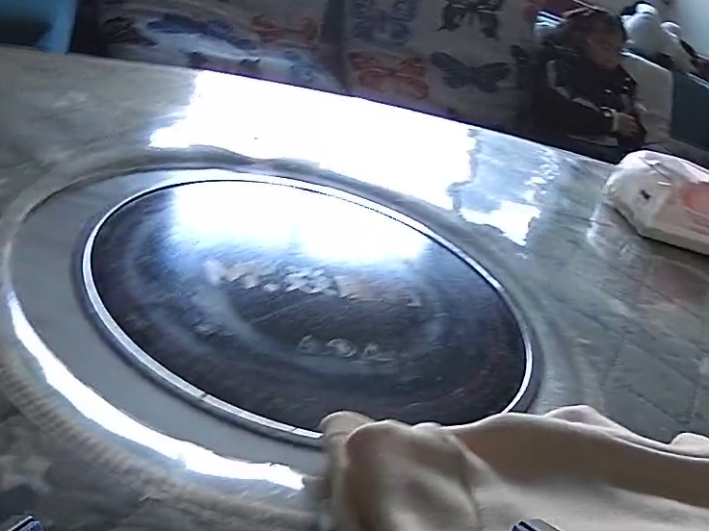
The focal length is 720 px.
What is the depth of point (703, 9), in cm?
245.5
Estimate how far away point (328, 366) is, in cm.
31.0
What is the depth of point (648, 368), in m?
0.374
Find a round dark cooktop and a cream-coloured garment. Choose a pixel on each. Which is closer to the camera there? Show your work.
Round dark cooktop: pixel (275, 301), depth ≈ 34.0 cm
Cream-coloured garment: pixel (426, 500), depth ≈ 22.1 cm
Comparison: 22.1 < 34.0
Closer to the camera: cream-coloured garment
